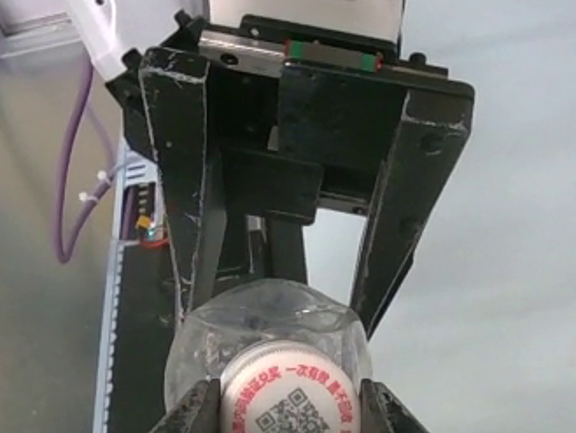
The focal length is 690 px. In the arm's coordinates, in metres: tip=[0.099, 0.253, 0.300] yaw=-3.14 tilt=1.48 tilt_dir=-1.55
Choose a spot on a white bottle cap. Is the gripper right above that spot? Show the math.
White bottle cap: pixel (291, 425)
Spot straight below the gripper: (291, 393)
Error right in the picture ≈ 0.002 m
Error up in the picture ≈ -0.014 m
Picture right, in the arm's axes = (cos(yaw), sin(yaw)) = (cos(-3.14), sin(-3.14)) = (-1.000, -0.002)
Picture up, in the arm's axes = (-sin(yaw), cos(yaw)) = (0.002, -1.000)
Move = error right * picture right + error up * picture up = 0.002 * (-1.000, -0.002) + (-0.014) * (0.002, -1.000) = (-0.002, 0.014) m
New position = tip + move = (0.099, 0.253) + (-0.002, 0.014) = (0.097, 0.267) m
Distance to move = sqrt((-0.002)^2 + 0.014^2) = 0.014 m
Lined up (within 0.02 m)? 0.014 < 0.02, so yes
